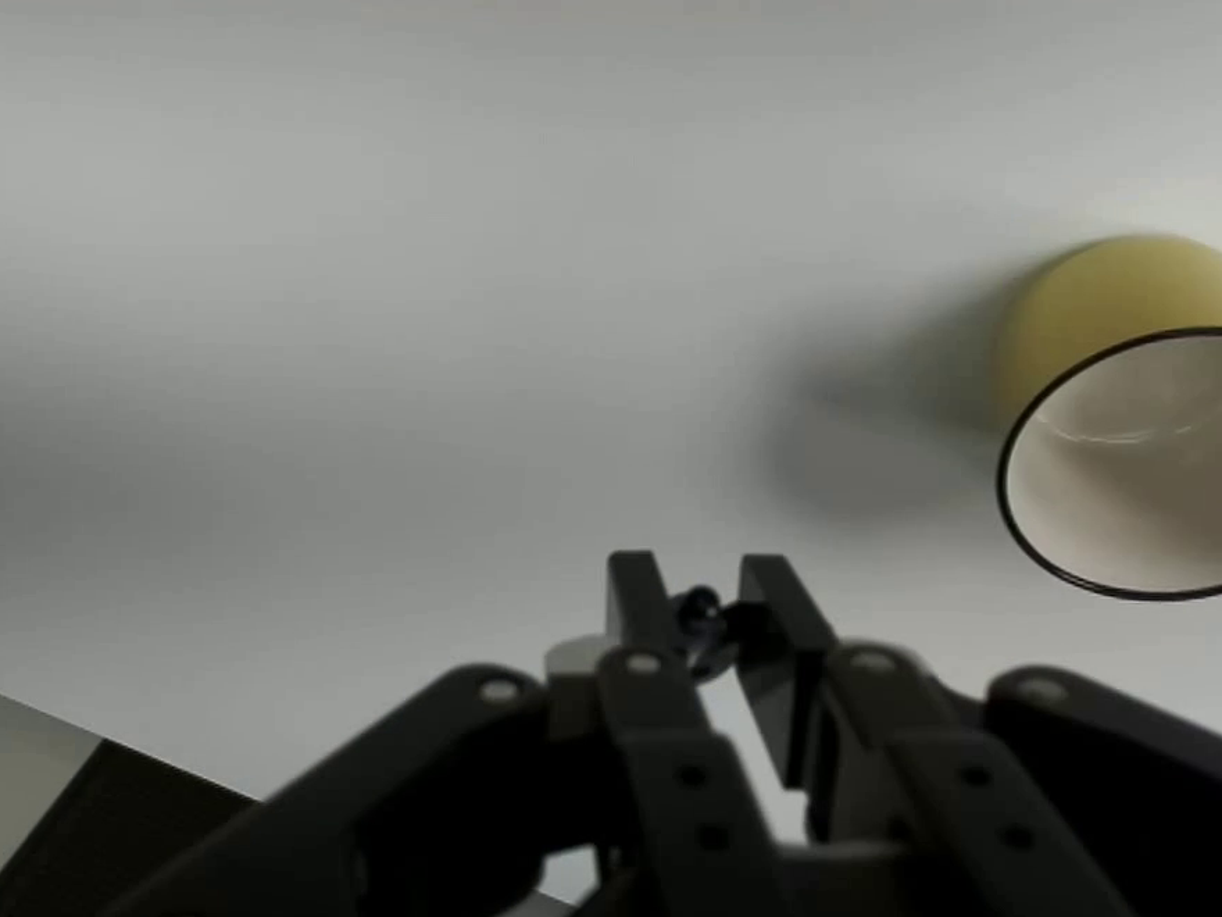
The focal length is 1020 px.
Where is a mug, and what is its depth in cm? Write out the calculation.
Position in the image: (1186, 460)
Opposite edges: (1185, 239), (1185, 598)
Apparent size = 598 − 239 = 359 px
Physical size ≈ 11.7 cm
Depth = focal length × physical size ÷ apparent size = 1020 × 11.7 ÷ 359 = 33.2 cm
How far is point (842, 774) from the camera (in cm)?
11.9
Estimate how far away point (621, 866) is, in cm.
10.3
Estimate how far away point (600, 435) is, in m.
0.46
